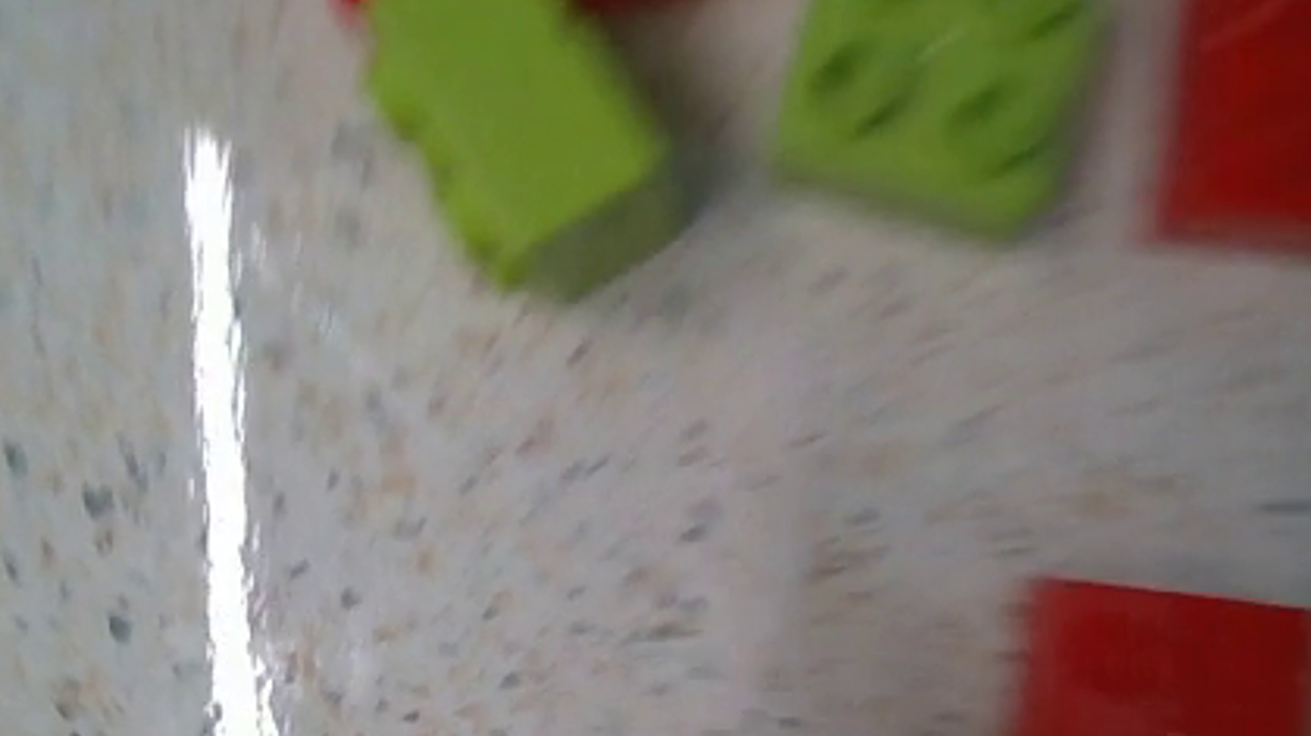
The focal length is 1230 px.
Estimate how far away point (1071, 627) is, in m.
0.138
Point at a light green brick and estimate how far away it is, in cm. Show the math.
Pixel: (530, 126)
Edges: (430, 166), (615, 54)
Apparent size = sqrt((615 - 430)^2 + (166 - 54)^2) = 216 px
Actual size: about 2.3 cm
Distance = focal length * actual size / apparent size = 1230 * 2.3 / 216 = 13.1 cm
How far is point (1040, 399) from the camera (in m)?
0.156
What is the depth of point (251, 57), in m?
0.158
